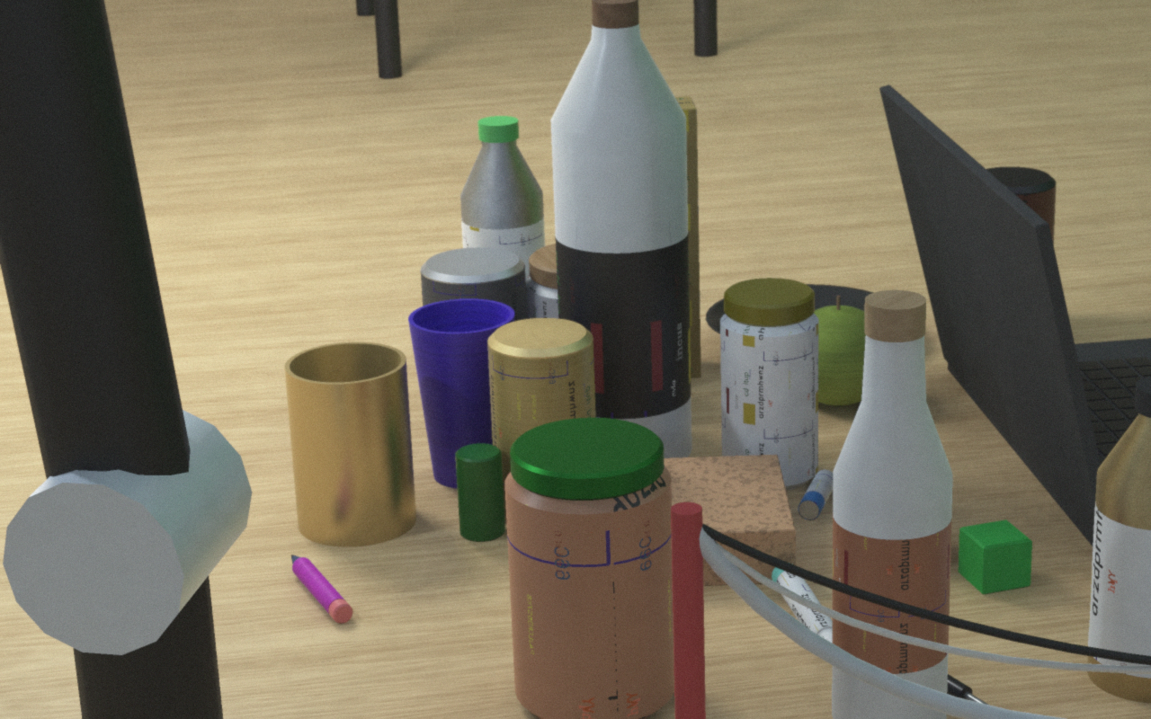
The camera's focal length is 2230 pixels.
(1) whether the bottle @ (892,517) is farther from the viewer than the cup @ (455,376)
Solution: No
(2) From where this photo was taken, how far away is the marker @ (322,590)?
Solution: 1.31 m
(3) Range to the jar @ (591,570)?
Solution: 1.13 m
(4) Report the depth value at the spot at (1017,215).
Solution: 1.28 m
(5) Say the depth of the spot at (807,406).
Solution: 1.44 m
